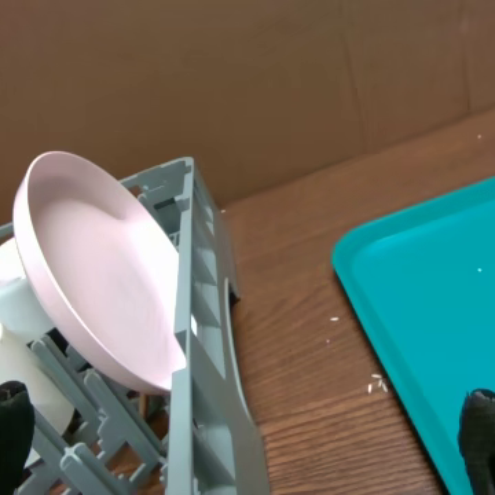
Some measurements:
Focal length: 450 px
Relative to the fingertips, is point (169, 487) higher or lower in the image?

lower

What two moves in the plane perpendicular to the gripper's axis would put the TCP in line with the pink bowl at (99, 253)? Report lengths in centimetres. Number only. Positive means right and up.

[-10.3, -6.8]

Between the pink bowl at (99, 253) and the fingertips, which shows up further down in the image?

the fingertips

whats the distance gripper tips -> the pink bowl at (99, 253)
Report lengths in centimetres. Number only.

24.1

